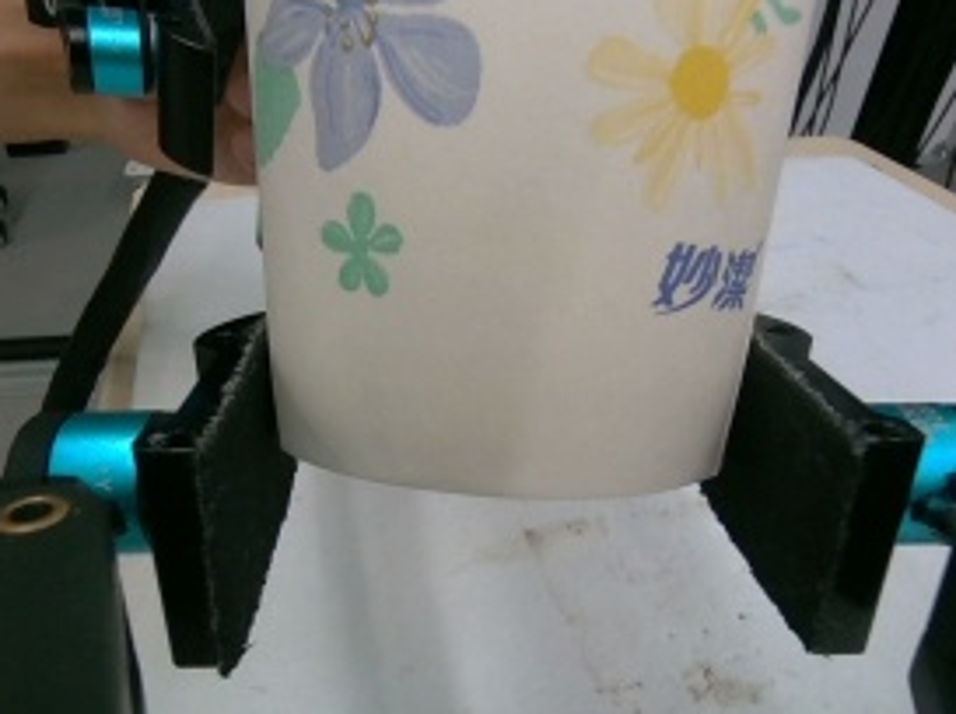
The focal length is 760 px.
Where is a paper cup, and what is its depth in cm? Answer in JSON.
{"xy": [523, 138], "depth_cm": 6.4}
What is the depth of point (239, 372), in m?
0.085
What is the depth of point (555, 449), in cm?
7.4
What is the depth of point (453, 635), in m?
0.233
